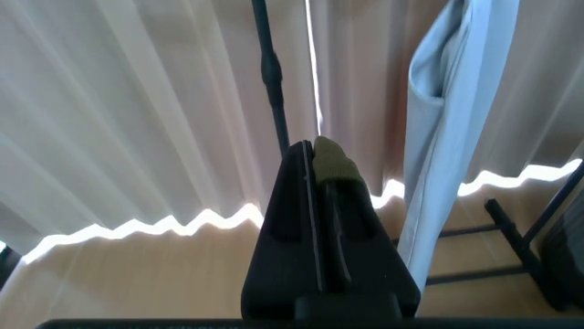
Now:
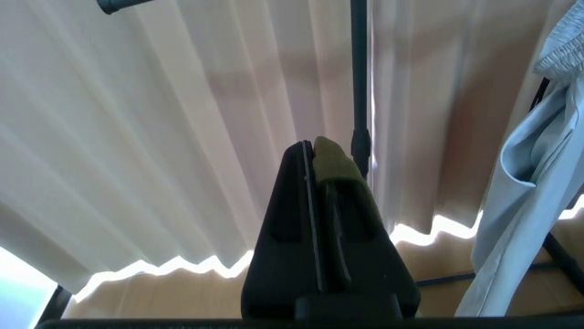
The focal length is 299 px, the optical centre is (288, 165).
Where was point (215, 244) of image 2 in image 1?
[171, 203]
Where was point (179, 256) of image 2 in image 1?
[134, 218]
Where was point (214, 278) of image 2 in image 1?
[171, 237]
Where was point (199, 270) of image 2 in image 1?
[155, 232]
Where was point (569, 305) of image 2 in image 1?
[505, 266]
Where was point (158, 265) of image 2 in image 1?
[112, 228]
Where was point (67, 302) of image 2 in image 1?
[16, 263]
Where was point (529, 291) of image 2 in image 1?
[471, 253]
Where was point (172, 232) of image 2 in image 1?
[119, 189]
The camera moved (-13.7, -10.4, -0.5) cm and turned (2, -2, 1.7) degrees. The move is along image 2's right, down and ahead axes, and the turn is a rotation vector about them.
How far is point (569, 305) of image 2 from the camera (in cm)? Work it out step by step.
In image 1: (505, 266)
Lens distortion: small
Without the rotation = (505, 266) rotated by (-2, 2, -1.7) degrees = (527, 274)
Shift in x = 527 − 569 = -42 px
Pixels from centre = 527 − 288 = 239 px
Depth = (focal length × move right − pixels from centre × move ahead) ÷ shift = (299 × (-13.7) − 239 × (-0.5)) ÷ (-42) = (-4096.3 − (-119.5)) ÷ (-42) = -3976.8 ÷ (-42) = 94.7 cm
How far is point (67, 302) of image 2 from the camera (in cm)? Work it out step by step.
In image 1: (16, 263)
Lens distortion: small
Without the rotation = (16, 263) rotated by (-2, 2, -1.7) degrees = (34, 279)
Shift in x = 34 − 67 = -33 px
Pixels from centre = 34 − 288 = -254 px
Depth = (focal length × move right − pixels from centre × move ahead) ÷ shift = (299 × (-13.7) − (-254) × (-0.5)) ÷ (-33) = (-4096.3 − 127) ÷ (-33) = -4223.3 ÷ (-33) = 128.0 cm
